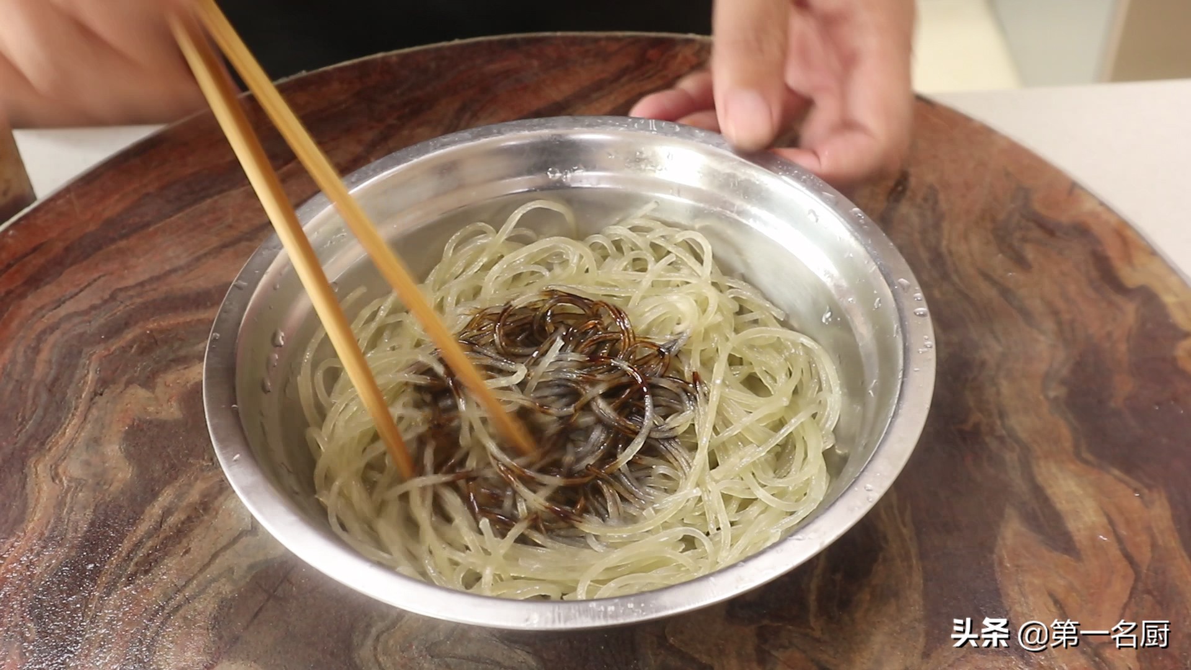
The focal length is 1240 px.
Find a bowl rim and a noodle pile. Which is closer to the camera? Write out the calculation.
Bowl rim: at (566, 610), depth ≈ 33.9 cm
Noodle pile: at (602, 415), depth ≈ 44.2 cm
Compare the depths: 33.9 < 44.2
Closer: bowl rim
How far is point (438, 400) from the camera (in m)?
0.452
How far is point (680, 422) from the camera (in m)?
0.436
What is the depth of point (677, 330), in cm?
47.0
